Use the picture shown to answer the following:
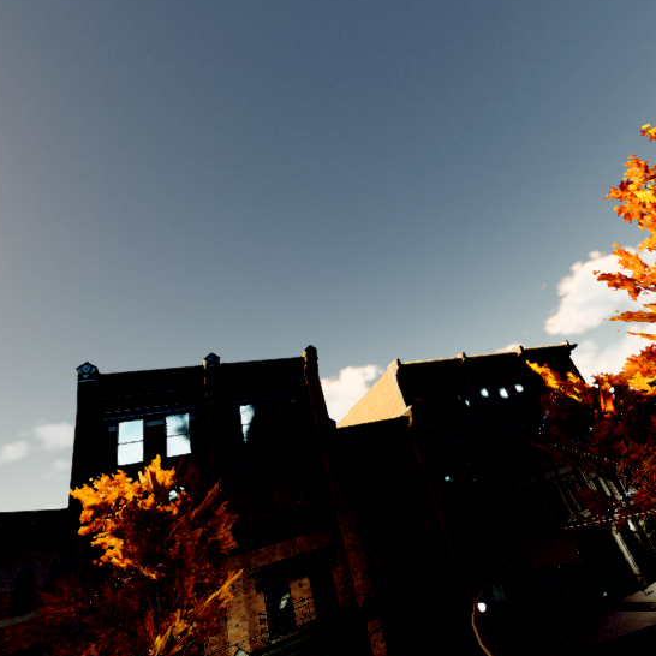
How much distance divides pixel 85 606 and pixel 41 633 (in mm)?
3335

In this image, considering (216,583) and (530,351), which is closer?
(216,583)

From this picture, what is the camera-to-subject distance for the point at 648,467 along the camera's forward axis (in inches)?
731

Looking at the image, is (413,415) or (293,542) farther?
(413,415)

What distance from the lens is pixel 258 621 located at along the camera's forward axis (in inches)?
583

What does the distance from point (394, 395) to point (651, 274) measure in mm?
16883

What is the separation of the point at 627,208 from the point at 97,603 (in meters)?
25.6

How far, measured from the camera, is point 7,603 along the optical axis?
11748 millimetres

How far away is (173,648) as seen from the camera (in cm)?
1003

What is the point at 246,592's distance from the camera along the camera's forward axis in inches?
597

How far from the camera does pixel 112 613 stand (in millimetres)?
11648

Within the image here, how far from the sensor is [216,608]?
12.7m

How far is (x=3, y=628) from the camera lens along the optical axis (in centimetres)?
1146

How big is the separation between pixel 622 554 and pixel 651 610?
3888mm

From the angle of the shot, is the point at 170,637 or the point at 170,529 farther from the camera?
the point at 170,529

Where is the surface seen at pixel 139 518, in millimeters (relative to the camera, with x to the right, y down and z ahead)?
(-5309, 5393, 11572)

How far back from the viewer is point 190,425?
17.8 metres

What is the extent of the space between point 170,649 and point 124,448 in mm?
8343

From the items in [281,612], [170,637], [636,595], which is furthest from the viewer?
[636,595]

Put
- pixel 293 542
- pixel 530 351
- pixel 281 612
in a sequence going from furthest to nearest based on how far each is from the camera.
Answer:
pixel 530 351 > pixel 293 542 > pixel 281 612

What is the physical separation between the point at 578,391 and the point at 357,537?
1322 centimetres

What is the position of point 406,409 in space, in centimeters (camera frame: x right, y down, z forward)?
(441, 443, 2126)

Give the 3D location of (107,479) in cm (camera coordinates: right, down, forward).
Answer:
(-749, 516, 1390)
